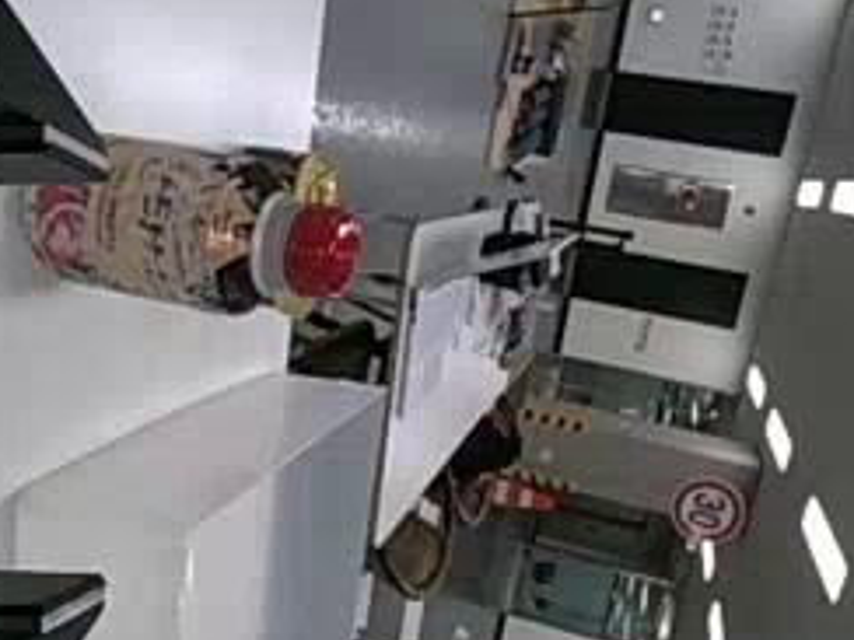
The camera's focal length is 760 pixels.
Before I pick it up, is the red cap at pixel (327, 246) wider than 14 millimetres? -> Yes.
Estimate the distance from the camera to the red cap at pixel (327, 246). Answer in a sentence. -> That's 286 millimetres.
